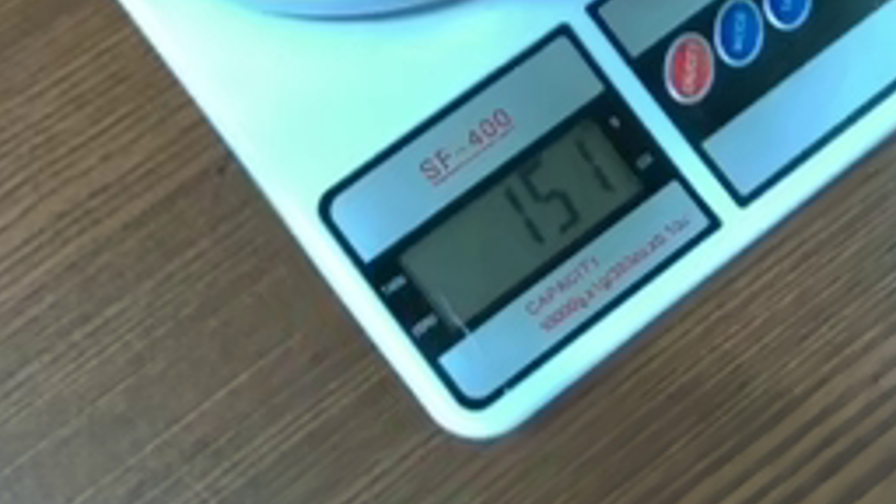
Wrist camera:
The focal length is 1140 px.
Question: The display at (561, 194) less wide than 45 mm?
Answer: yes

Question: Measure how far the display at (561, 194) and the scale at (537, 106) are from each other. Give it in millimeters. Number only.
Answer: 20

Question: I'd like the real length of the display at (561, 194), please. Give it in millimeters. Number only.
Answer: 51

Question: What's the z-distance of the display at (561, 194) from the camera (millimeters)? Number only.
Answer: 242

